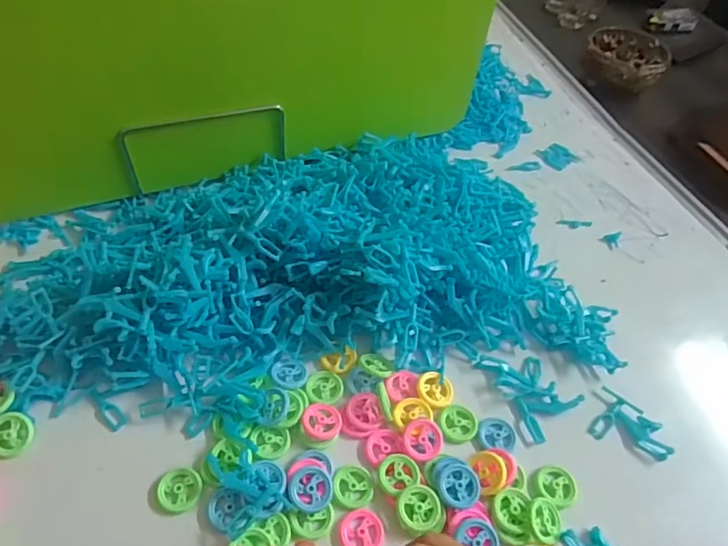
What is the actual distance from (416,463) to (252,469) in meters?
0.116

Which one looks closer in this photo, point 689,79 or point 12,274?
point 12,274

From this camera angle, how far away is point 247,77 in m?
0.652

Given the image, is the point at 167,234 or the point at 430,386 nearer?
the point at 430,386

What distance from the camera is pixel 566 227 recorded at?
553 mm

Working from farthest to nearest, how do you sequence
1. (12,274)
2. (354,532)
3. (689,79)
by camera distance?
(689,79) → (12,274) → (354,532)

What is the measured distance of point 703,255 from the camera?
0.535 metres

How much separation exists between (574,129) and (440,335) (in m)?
0.384

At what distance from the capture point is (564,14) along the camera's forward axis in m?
1.129

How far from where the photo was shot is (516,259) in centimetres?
49.5

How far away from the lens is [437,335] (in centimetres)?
43.0

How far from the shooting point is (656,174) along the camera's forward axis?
61.4 cm

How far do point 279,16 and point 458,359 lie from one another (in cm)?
46.1

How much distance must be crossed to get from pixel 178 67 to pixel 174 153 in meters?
0.194

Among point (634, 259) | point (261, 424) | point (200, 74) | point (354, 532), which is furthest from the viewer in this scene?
point (200, 74)

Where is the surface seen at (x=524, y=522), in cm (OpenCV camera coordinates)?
(10.9, 16.9, 34.6)

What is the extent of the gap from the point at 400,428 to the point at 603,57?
81.2 cm

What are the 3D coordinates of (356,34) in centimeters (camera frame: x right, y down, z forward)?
(-0.9, -28.7, 63.7)

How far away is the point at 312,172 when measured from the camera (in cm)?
50.2

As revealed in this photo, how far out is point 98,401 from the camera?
37.4cm

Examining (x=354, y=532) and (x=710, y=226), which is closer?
(x=354, y=532)

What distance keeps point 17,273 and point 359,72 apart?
0.444m

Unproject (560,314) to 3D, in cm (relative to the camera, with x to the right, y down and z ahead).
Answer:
(16.9, 3.7, 44.9)
